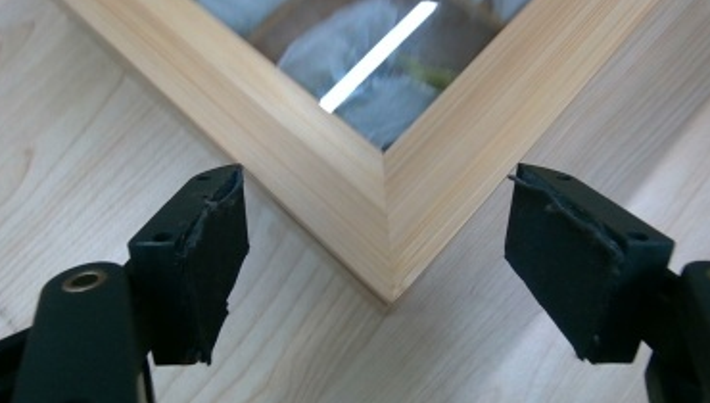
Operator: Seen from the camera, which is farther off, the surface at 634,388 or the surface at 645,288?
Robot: The surface at 634,388
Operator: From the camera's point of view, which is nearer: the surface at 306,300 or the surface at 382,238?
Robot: The surface at 382,238
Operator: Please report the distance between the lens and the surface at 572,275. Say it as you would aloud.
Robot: Eight centimetres
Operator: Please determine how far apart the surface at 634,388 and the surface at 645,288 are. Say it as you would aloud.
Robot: Eleven centimetres
